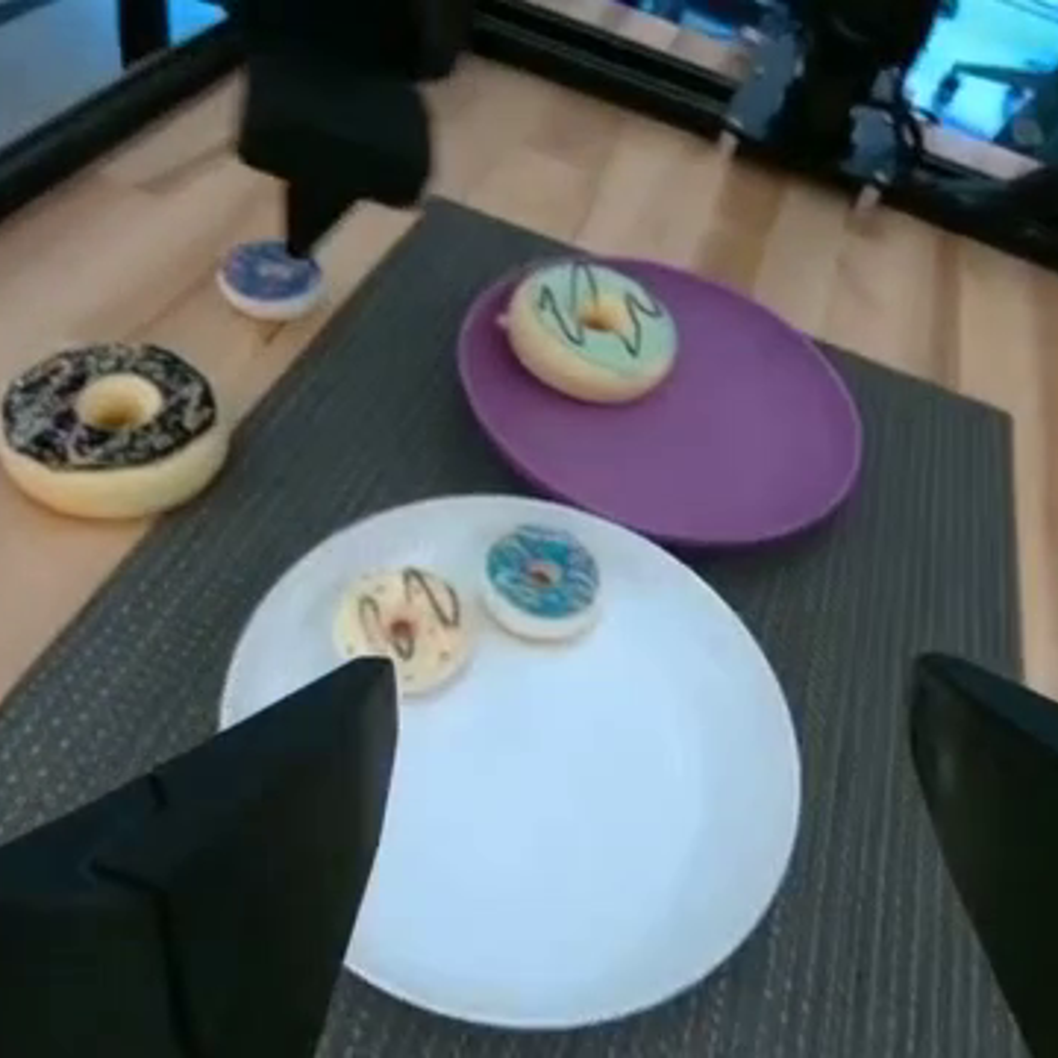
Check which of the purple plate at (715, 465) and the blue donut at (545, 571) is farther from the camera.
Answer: the purple plate
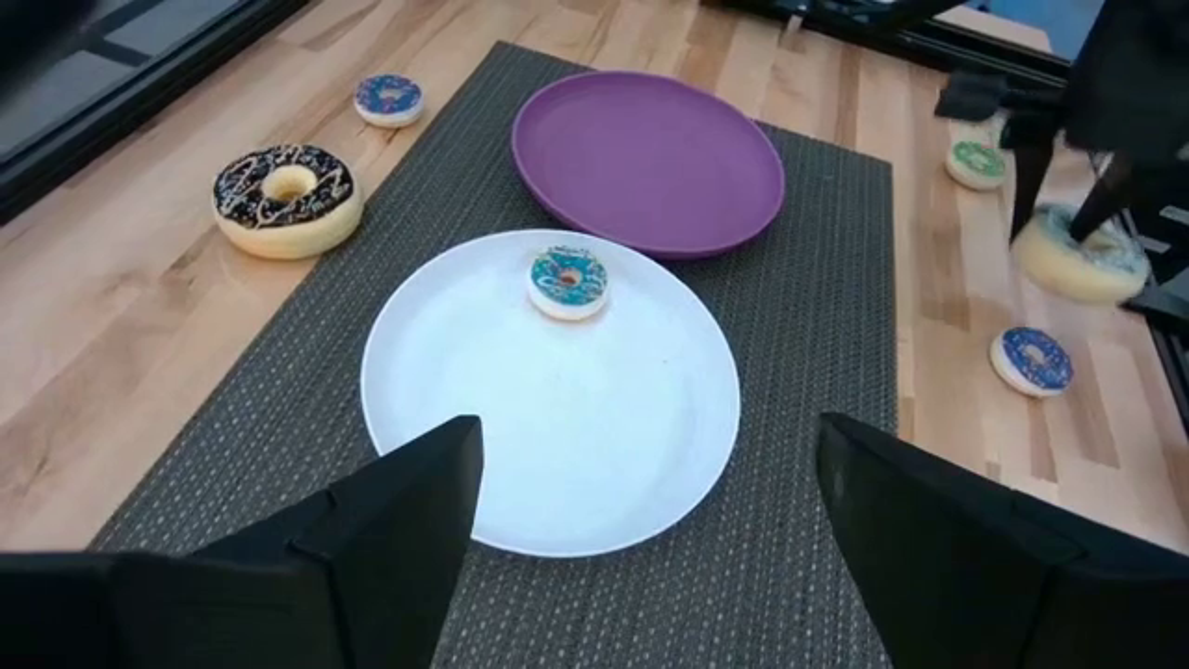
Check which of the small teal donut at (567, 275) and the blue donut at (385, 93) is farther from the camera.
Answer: the blue donut
